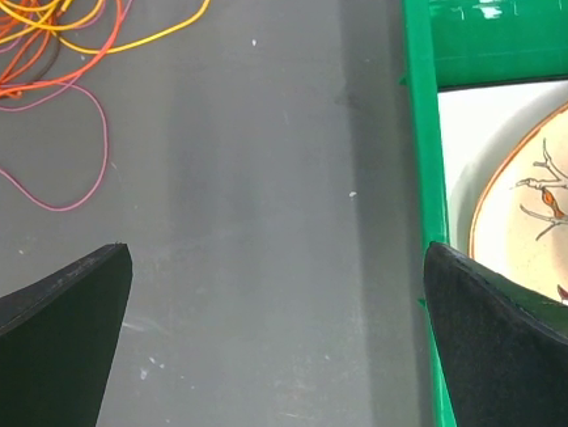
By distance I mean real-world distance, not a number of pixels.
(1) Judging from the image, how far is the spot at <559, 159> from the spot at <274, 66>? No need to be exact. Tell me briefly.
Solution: Somewhere around 6 in.
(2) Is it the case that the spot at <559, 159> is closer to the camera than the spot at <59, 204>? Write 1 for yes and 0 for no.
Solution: 1
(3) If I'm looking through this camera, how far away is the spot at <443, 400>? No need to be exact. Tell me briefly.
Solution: It's about 10 in away.
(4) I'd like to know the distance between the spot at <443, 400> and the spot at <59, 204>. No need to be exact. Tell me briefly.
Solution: My estimate is 9 in.
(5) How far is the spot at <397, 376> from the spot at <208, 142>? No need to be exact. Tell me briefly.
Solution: About 7 in.
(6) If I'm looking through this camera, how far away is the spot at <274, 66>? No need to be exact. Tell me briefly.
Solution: It's 12 in away.
